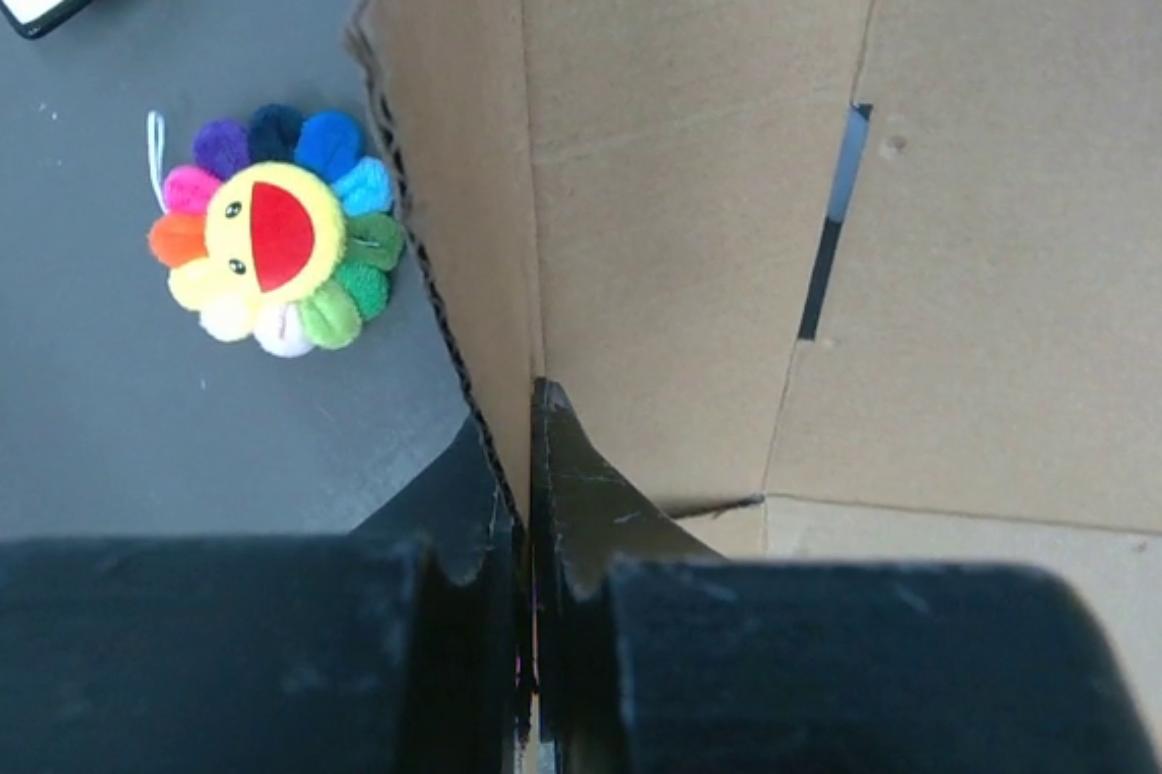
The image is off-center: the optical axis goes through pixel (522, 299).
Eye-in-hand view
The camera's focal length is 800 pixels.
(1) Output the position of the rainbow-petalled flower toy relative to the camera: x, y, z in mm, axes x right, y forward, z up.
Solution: -68, 221, 17
